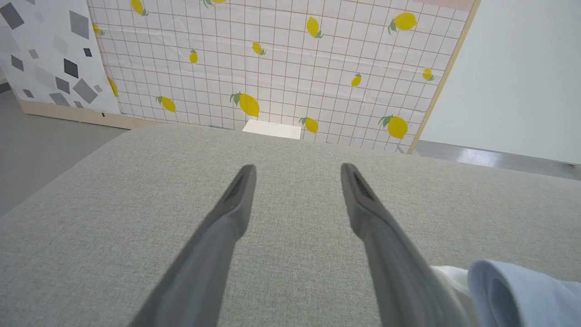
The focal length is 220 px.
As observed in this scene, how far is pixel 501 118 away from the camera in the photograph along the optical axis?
978 millimetres

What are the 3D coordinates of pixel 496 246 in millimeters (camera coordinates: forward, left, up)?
(228, -224, -99)

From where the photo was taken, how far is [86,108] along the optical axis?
991 millimetres

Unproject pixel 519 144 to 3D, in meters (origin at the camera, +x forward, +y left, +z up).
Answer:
(1.038, -1.134, 0.053)

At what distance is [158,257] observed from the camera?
0.622 ft

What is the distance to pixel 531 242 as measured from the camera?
0.778ft

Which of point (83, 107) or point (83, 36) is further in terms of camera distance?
point (83, 107)

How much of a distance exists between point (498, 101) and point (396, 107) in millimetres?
531

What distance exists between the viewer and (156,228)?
0.21 meters

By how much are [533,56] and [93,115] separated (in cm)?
191.2

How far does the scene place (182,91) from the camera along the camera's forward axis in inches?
35.00

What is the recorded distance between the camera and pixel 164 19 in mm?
740

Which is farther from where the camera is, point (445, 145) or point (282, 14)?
point (445, 145)

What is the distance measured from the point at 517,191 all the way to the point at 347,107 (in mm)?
591

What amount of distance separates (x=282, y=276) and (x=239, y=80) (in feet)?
2.55

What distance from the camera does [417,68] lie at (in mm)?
748

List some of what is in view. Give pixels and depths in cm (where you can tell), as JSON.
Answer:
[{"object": "garment", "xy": [522, 290]}, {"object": "lemon-patterned panel", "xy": [281, 68], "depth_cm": 79.5}]

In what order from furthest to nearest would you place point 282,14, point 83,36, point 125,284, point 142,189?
point 83,36, point 282,14, point 142,189, point 125,284
